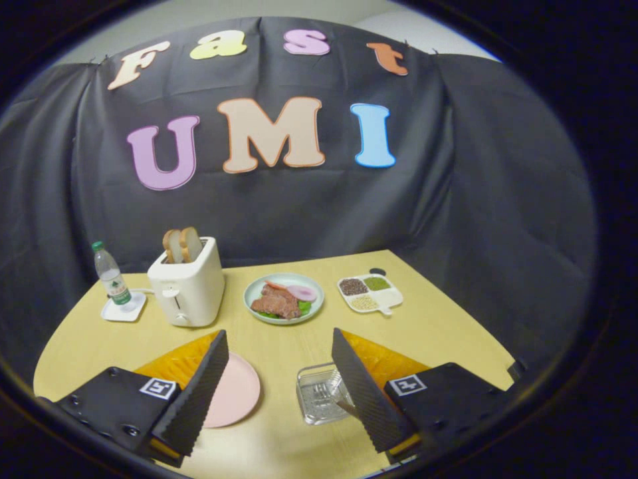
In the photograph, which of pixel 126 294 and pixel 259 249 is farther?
pixel 259 249

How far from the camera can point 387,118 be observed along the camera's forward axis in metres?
0.686

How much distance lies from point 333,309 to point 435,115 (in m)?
0.939

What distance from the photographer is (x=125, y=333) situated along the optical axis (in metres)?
0.319

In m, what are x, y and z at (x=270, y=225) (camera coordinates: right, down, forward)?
(-0.170, -0.059, 0.758)

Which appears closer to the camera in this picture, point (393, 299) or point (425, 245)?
point (393, 299)

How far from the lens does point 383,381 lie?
77 mm

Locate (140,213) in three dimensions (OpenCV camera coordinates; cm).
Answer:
(-65.3, -12.1, 60.4)

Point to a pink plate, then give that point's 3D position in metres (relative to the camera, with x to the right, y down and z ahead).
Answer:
[240,394], at (-0.116, 0.296, 0.253)

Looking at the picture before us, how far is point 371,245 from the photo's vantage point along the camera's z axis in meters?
0.845

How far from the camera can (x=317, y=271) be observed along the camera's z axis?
0.704 metres

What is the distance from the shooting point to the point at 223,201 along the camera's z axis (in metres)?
0.684

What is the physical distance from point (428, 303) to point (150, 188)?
3.303 feet

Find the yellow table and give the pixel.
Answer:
(279, 426)

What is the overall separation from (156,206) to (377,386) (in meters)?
0.846

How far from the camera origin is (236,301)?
1.745ft

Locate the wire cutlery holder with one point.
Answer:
(316, 398)

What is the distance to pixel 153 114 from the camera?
0.477m

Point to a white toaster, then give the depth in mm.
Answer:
(187, 293), 367 mm

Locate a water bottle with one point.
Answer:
(111,274)

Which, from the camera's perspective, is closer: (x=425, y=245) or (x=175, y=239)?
(x=175, y=239)

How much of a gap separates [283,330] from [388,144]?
78.5 centimetres
